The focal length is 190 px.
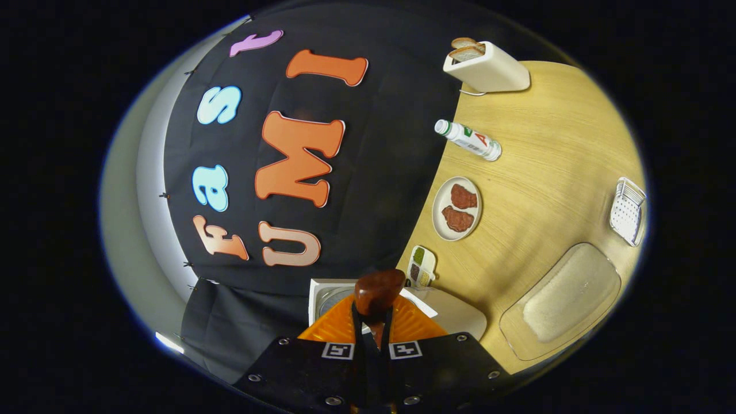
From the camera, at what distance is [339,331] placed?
0.08 metres

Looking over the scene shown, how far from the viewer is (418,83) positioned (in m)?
0.53

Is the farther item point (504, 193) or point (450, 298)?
point (450, 298)

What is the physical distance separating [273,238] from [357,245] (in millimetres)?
400

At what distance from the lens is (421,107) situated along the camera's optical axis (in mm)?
581

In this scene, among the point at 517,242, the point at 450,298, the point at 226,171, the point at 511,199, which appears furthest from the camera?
the point at 226,171

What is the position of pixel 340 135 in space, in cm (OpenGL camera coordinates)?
(-10.3, 30.2, -59.9)

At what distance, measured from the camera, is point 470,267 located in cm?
43.0

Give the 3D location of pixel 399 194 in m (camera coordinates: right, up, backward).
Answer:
(0.125, 0.079, -0.745)

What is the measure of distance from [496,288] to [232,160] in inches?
38.76

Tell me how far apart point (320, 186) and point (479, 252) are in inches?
23.27

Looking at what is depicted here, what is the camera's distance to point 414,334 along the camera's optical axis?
3.05 inches

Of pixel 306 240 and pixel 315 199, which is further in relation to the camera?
pixel 306 240

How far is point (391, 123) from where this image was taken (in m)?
0.60

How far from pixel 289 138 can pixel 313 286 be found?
551 mm

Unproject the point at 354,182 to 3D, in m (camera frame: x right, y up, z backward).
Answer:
(-0.057, 0.124, -0.698)

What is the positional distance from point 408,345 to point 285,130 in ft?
2.31

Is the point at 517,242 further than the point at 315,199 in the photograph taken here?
No

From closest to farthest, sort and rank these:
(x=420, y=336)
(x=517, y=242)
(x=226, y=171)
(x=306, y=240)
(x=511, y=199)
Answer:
(x=420, y=336) < (x=517, y=242) < (x=511, y=199) < (x=226, y=171) < (x=306, y=240)

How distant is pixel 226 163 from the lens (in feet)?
1.85

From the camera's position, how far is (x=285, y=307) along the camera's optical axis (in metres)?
0.85

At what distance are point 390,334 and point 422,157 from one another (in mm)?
710

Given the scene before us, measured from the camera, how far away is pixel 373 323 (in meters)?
0.11
